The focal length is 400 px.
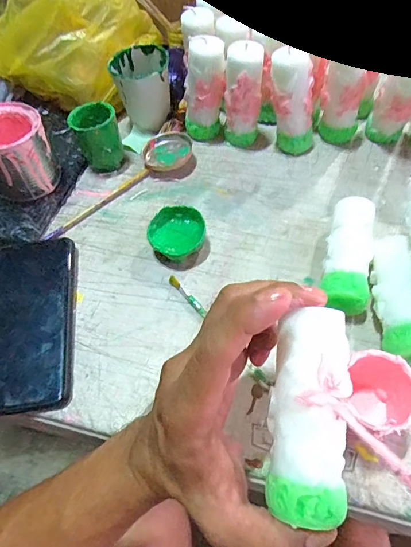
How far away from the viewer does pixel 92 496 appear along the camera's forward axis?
259mm

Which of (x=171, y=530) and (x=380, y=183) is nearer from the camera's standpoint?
(x=380, y=183)

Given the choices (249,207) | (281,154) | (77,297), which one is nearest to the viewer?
(77,297)

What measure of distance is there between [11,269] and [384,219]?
368 millimetres

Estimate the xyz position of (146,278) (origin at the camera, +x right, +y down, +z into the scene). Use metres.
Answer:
(-0.056, 0.005, 0.375)

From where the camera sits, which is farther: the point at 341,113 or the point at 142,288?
the point at 341,113

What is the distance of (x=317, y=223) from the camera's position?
403 mm

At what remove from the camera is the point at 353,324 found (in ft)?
1.12

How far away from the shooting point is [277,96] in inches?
16.14

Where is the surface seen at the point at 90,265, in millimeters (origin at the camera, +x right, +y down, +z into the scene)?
(-112, -8, 384)

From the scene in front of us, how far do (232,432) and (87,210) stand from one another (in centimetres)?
26.6

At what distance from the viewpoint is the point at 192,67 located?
0.41 metres

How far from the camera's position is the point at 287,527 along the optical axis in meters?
0.19

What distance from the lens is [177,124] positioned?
18.74 inches

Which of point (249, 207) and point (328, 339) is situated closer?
point (328, 339)

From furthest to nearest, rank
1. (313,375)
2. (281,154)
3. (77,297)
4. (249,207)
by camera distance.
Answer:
(281,154)
(249,207)
(77,297)
(313,375)

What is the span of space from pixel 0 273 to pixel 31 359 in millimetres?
92

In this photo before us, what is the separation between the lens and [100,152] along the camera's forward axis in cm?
42.5

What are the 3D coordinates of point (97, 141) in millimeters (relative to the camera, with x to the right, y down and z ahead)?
(-113, -138, 412)

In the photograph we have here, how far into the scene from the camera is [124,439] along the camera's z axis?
10.68 inches

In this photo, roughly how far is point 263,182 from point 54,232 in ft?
0.75

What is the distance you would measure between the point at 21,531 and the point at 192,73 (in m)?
0.42

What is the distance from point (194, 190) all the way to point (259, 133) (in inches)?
4.92
